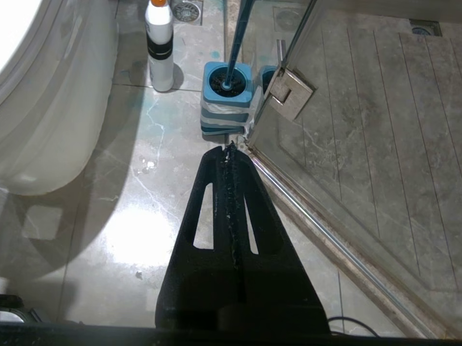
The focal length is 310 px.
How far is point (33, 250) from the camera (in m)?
0.674
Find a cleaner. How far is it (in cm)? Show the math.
Position in the image: (160, 32)
Edge pixels: (148, 45), (172, 45)
Size in the image = 172 - 148 = 24 px
Real size ≈ 5.3 cm
Depth = focal length · real size / size in the image = 310 · 5.3 / 24 = 68.5 cm
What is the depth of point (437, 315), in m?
0.598
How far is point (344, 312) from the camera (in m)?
0.637
